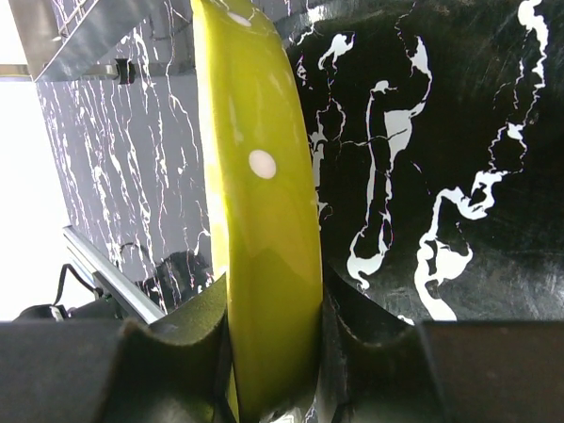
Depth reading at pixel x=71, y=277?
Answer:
0.61 m
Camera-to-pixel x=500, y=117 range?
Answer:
0.13 m
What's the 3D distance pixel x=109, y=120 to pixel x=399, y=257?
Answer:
0.36 m
